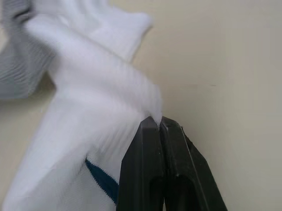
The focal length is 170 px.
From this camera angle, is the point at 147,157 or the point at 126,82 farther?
the point at 126,82

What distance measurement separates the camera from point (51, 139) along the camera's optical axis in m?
0.10

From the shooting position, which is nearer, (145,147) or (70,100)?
(145,147)

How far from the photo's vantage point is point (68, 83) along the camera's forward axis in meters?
0.11

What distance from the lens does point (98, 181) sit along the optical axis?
0.263 feet

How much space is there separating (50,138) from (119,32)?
8.8cm

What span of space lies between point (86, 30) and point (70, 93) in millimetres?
56

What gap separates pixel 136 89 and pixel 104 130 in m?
0.03

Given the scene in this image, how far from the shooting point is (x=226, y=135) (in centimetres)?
9.7

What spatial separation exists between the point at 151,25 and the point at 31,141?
123mm

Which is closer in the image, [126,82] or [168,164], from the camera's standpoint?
[168,164]

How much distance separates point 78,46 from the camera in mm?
117

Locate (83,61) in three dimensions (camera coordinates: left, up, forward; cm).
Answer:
(3.7, 2.8, 11.1)

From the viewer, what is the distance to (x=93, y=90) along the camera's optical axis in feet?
0.34

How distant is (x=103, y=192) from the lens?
0.255 ft

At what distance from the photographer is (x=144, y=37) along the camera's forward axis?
13.4 centimetres

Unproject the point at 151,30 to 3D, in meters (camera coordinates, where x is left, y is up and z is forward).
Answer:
(-0.009, 0.061, 0.142)

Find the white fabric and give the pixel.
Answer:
[97, 101]
